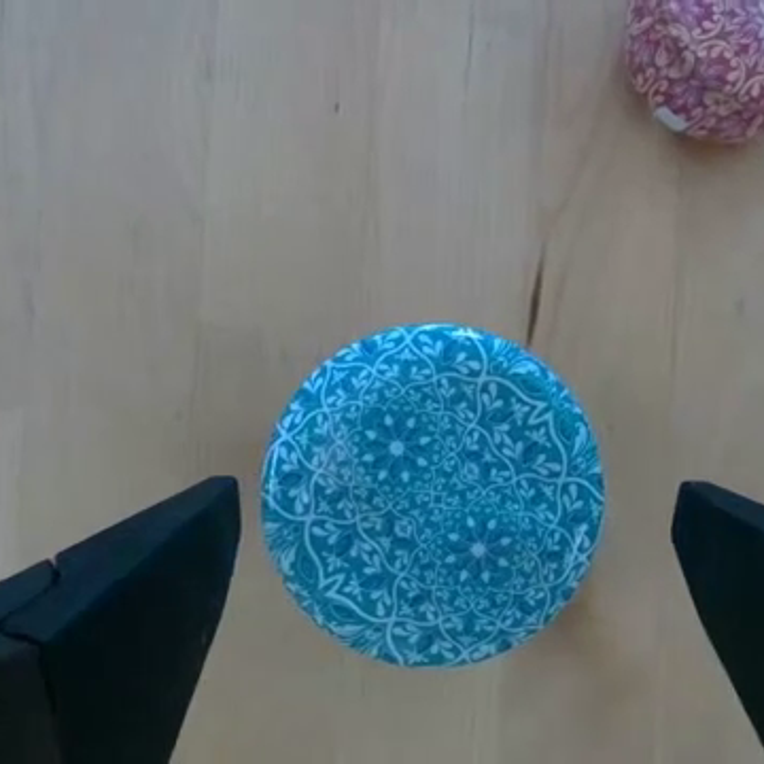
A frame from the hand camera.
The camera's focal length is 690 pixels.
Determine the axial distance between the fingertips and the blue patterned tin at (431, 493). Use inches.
Something like 0.4 inches.
